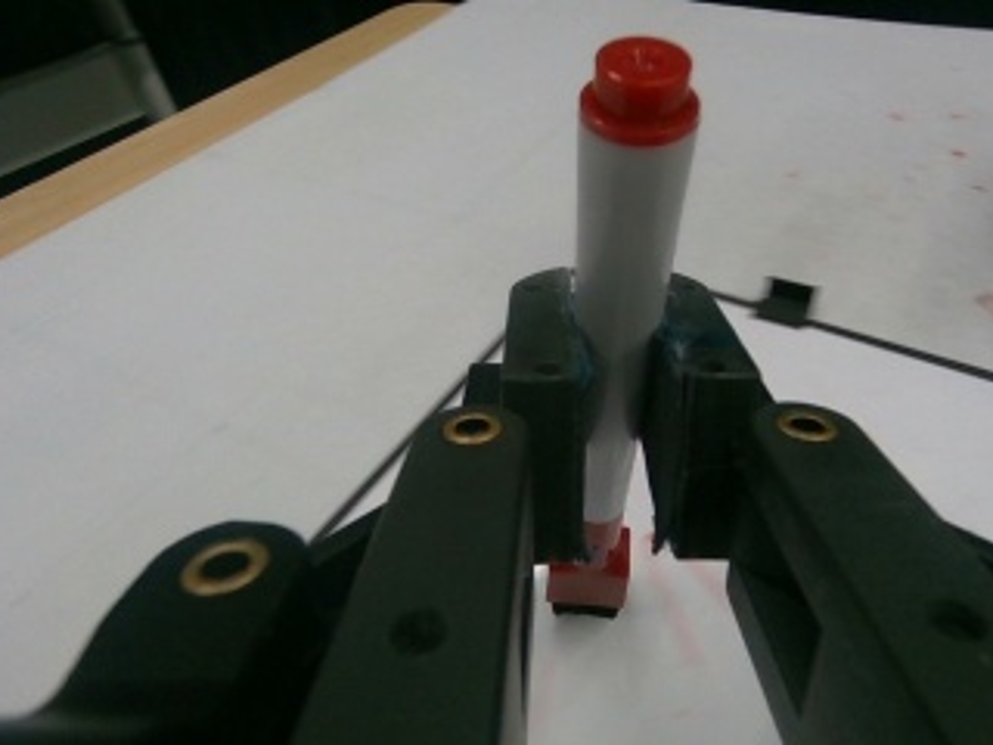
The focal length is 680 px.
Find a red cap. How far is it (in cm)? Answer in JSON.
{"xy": [637, 97], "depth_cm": 6.8}
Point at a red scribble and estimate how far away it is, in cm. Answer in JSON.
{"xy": [991, 302], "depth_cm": 21.7}
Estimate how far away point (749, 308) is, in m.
0.214
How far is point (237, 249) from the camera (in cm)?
26.2
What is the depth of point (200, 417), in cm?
20.0
